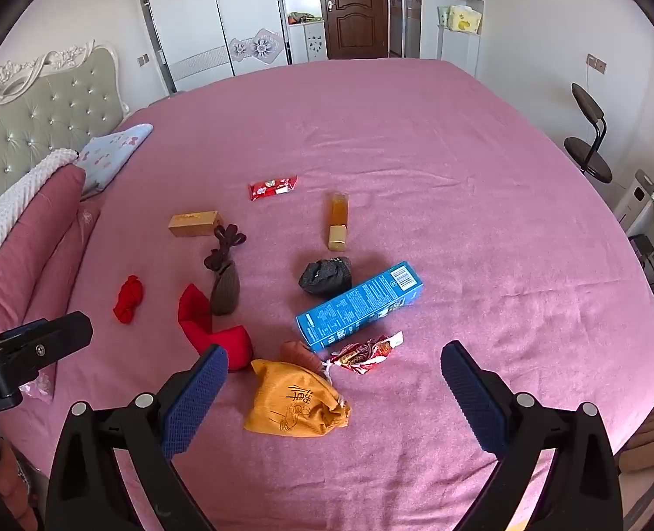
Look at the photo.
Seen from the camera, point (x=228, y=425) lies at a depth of 30.8 centimetres.
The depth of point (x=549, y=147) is 60.8 centimetres.
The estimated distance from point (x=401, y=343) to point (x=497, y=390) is 29.5 centimetres.
